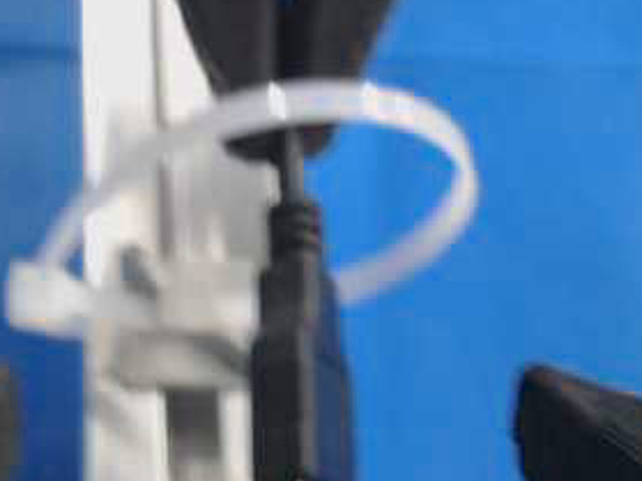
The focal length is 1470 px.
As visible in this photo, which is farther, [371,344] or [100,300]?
[371,344]

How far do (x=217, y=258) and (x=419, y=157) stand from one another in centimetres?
5.4

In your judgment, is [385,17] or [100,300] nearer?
[385,17]

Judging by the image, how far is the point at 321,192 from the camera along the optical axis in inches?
10.31

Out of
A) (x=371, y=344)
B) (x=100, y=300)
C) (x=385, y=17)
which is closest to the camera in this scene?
(x=385, y=17)

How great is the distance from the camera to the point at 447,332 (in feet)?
0.81

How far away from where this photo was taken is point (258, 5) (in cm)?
17.1

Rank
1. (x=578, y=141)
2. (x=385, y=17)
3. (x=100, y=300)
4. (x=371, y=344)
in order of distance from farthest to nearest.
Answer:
(x=578, y=141)
(x=371, y=344)
(x=100, y=300)
(x=385, y=17)

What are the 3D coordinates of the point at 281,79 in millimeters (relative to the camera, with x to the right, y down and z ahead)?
(-5, -20, 182)

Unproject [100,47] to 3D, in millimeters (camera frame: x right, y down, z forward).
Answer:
(-39, -34, 258)

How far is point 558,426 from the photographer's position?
0.14 meters

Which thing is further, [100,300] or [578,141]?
[578,141]

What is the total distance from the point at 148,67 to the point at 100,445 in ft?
0.25

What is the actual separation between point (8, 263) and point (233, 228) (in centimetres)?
3.9

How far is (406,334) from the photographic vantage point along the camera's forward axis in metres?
0.25

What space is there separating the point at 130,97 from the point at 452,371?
0.07m

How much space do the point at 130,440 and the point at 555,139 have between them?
107mm

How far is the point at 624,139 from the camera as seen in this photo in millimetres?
279

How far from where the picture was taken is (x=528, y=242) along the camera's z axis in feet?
0.86

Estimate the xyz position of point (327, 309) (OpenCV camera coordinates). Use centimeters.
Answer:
(0.1, 0.7, 15.4)

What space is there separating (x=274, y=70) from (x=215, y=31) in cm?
1.0

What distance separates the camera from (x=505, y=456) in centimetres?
23.6

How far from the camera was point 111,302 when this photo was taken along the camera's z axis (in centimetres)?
21.4
